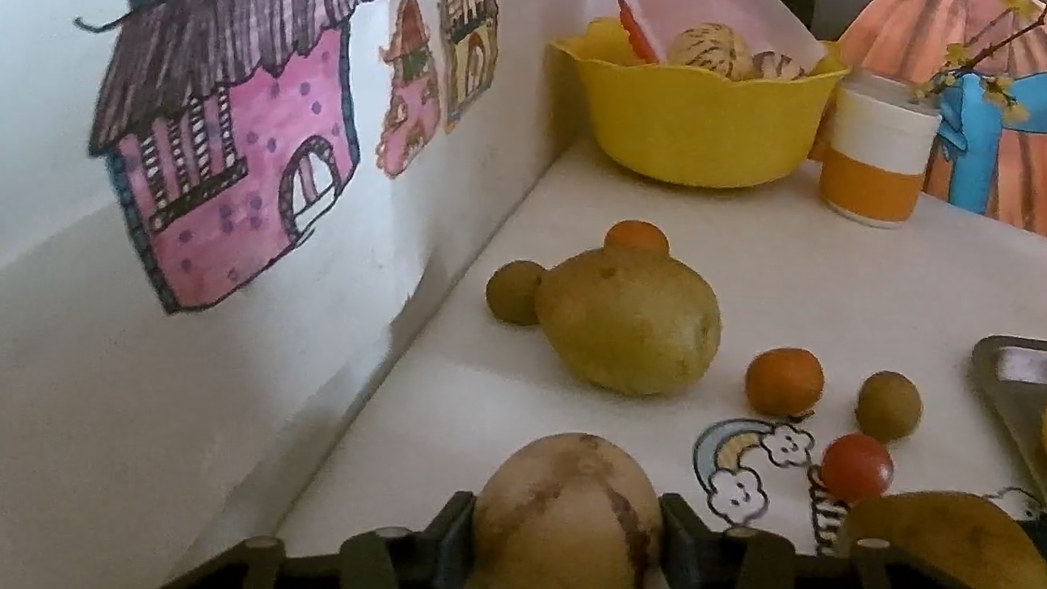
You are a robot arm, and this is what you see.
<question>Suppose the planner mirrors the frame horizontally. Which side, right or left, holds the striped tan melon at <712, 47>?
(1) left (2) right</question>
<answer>1</answer>
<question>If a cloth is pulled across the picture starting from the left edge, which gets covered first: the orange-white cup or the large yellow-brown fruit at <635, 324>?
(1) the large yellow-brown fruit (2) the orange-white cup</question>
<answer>1</answer>
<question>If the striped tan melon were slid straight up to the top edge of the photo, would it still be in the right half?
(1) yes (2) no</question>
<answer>1</answer>
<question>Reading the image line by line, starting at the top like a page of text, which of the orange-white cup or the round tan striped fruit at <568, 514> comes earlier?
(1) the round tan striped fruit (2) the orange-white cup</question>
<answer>2</answer>
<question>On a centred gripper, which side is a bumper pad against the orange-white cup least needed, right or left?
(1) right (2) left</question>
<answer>2</answer>
